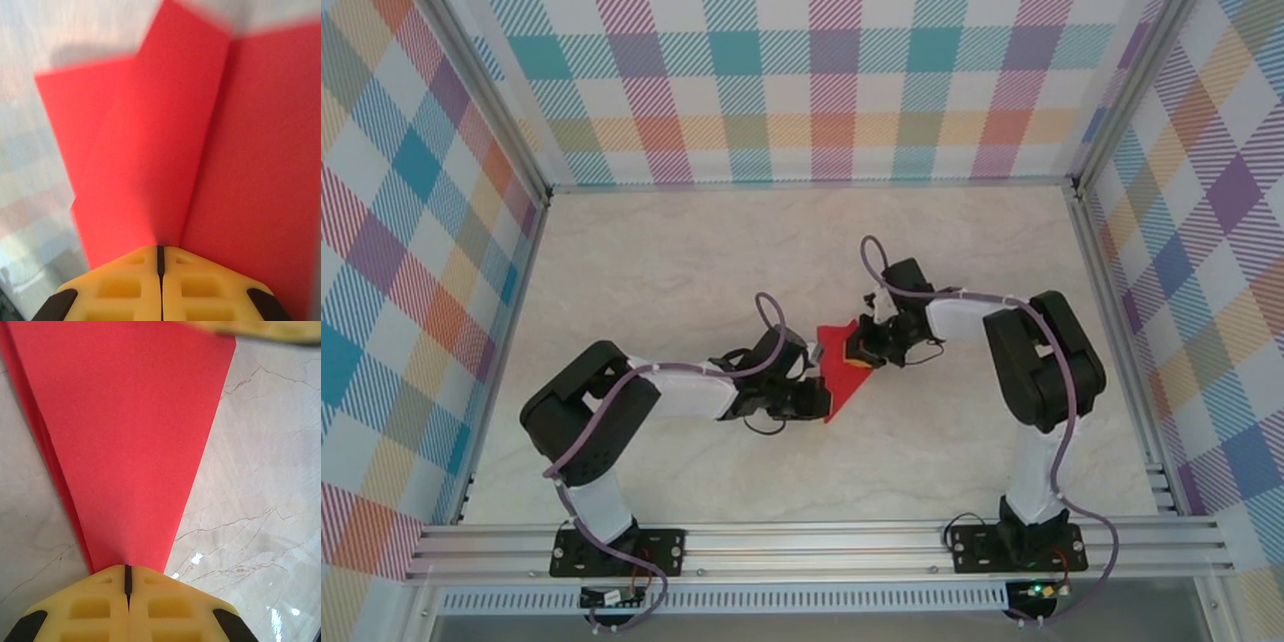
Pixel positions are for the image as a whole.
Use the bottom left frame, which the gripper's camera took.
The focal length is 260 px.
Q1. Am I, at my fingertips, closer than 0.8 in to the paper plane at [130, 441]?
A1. No

